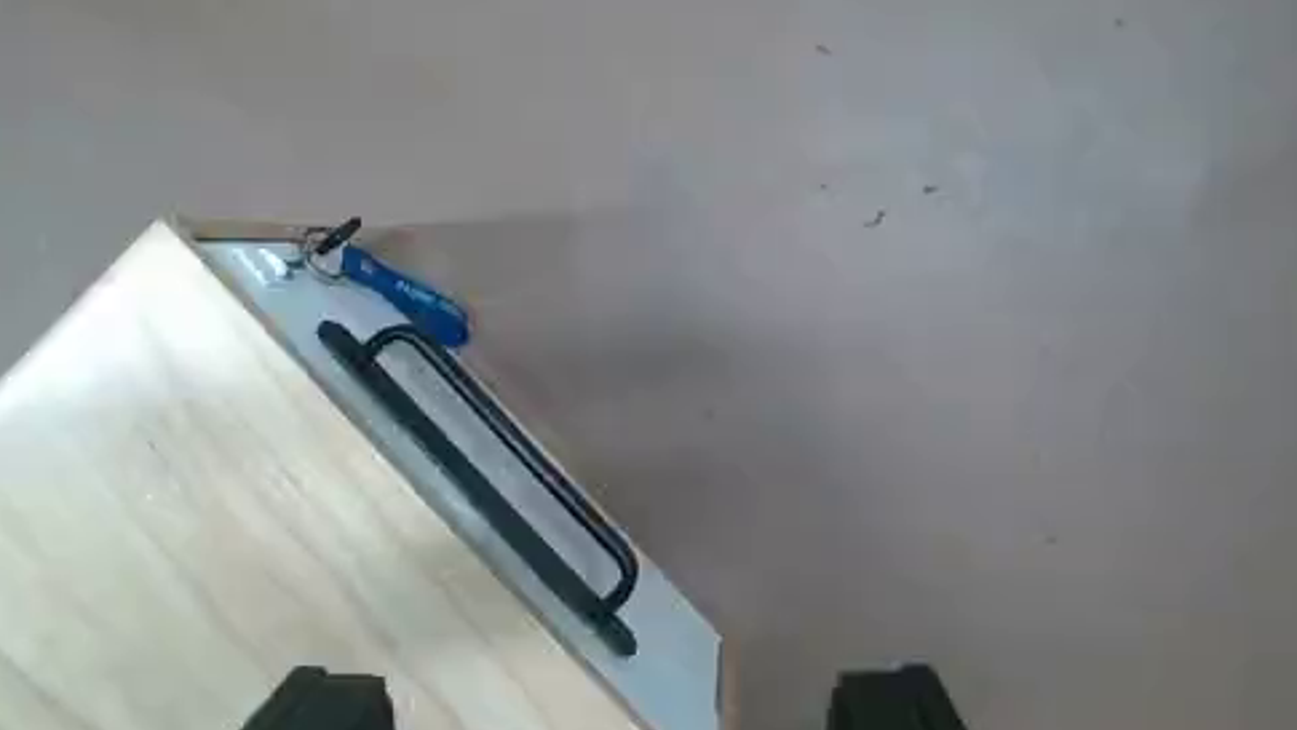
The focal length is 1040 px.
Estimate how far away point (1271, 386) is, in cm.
60.3
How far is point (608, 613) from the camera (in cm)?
46.8
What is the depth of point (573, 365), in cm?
62.4
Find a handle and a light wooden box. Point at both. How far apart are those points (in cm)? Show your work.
Handle: pixel (359, 356), depth ≈ 46.1 cm
Light wooden box: pixel (180, 514), depth ≈ 42.7 cm
Offset in the image plane ≈ 9.2 cm
Depth offset = 46.1 - 42.7 = 3.4 cm
Straight-line distance = √(offset in the image plane² + depth offset²) = √(9.2² + 3.4²) = 9.8 cm
